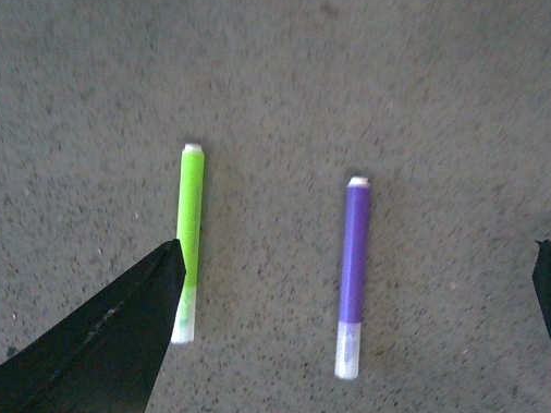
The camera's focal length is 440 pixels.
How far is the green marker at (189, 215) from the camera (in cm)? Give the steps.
Actual size: about 13.2 cm
Endpoints: (182, 344), (193, 144)
Size in pixels = sqrt((193 - 182)^2 + (344 - 144)^2) = 200 px
Distance from the camera = focal length * actual size / size in pixels = 440 * 13.2 / 200 = 29.0 cm
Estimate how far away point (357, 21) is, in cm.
32.2
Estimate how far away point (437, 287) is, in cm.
29.6
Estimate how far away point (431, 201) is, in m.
0.304
